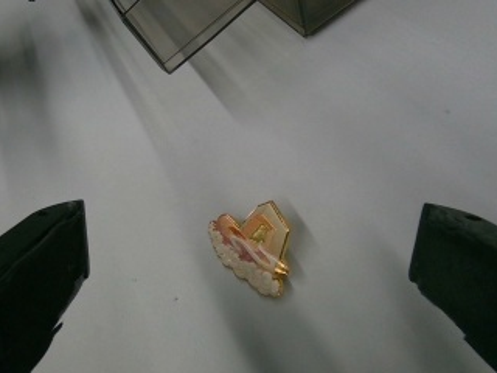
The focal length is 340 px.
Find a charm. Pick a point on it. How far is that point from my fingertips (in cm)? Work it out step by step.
Where the fingertips would meet: at (240, 206), depth ≈ 11.2 cm
Charm: at (249, 244), depth ≈ 12.3 cm
Ahead = object depth − fingertip depth = 12.3 − 11.2 = 1.1 cm
Right of the fingertips ≈ 0.4 cm
Down from the fingertips ≈ 1.5 cm
Straight-line distance = √(ahead² + right² + down²) = √(1.1² + 0.4² + 1.5²) = 1.9 cm
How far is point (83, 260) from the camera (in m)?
0.078
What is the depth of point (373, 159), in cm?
12.7
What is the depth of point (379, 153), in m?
0.128
